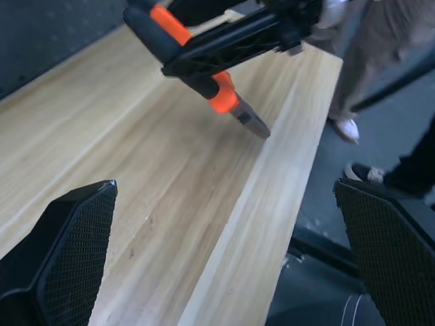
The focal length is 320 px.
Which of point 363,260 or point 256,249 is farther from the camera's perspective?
point 256,249

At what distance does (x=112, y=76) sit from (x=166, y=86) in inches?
2.42

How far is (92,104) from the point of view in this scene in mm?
321

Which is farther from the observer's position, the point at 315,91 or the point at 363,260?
the point at 315,91

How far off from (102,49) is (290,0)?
270mm

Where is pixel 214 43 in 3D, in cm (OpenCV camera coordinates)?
(-0.2, -7.3, 19.6)

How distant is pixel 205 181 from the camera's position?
290mm

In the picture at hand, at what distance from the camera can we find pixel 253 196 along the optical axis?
11.50 inches

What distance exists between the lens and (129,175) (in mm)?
278

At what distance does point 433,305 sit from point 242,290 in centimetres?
18.6

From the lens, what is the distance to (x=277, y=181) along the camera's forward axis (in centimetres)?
31.0

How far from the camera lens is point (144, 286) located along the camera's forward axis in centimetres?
22.1

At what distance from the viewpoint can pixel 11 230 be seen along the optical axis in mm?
222

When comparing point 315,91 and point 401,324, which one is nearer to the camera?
point 401,324

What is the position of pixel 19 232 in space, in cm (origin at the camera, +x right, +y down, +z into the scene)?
(-14.2, 5.1, 22.3)

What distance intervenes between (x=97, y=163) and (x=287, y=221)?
0.173 metres

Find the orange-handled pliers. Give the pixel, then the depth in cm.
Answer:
(223, 98), 25.1 cm

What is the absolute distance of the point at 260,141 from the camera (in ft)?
1.113
